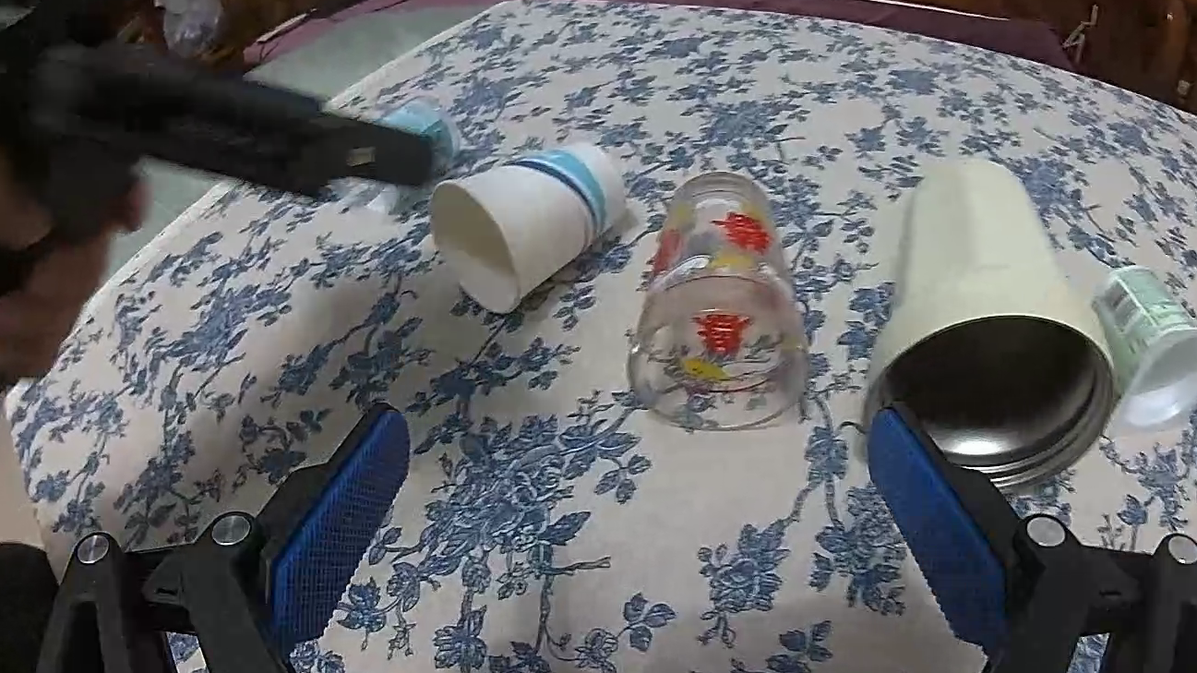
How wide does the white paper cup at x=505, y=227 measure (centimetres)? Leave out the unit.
5.8
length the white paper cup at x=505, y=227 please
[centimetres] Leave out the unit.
9.8
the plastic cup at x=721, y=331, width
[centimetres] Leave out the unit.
5.4
